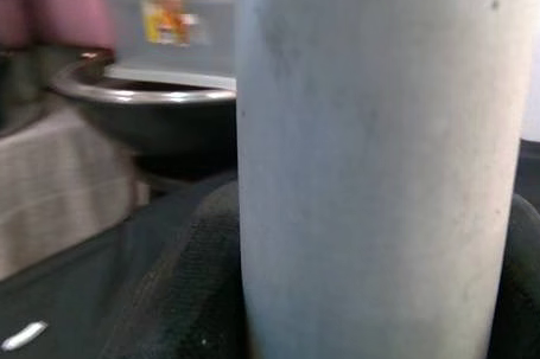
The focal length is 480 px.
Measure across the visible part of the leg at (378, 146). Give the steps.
True span ≈ 3.3 cm
Edge pixels: (239, 146), (518, 146)
Span in pixels = 518 - 239 = 279 px
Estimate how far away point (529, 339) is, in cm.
5.9
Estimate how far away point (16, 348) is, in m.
0.260
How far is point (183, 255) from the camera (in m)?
0.066
